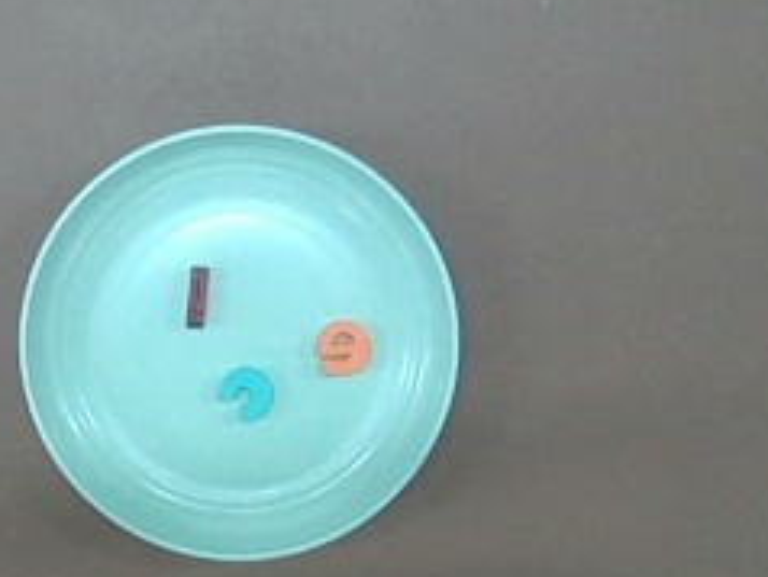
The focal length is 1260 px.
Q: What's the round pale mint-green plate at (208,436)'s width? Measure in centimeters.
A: 19.7 centimeters
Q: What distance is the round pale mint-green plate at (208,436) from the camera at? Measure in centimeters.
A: 58.8 centimeters
